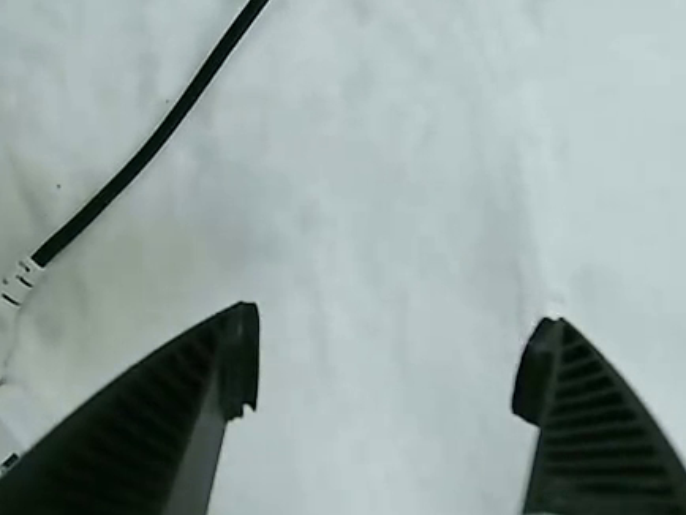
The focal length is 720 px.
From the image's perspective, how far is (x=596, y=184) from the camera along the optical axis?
0.698 feet

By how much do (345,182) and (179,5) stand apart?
0.074m

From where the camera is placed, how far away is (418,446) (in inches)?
8.52

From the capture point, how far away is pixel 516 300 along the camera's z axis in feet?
0.704

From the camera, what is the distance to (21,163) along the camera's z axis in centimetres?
21.5

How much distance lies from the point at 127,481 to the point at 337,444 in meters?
0.133

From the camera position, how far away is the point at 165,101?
0.213 meters

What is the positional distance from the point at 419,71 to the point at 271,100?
4.5 cm

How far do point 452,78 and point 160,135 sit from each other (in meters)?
0.089

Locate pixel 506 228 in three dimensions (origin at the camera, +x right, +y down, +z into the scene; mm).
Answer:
(47, -9, 214)

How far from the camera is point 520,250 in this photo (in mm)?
214

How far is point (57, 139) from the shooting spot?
0.214m

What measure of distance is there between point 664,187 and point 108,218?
0.535 ft

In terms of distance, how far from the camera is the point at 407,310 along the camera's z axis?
215 millimetres

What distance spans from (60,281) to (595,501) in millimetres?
175

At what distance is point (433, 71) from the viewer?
0.212m

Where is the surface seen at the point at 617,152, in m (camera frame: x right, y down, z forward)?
(0.078, -0.030, 0.212)

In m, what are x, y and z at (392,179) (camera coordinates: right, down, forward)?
(0.015, -0.023, 0.213)
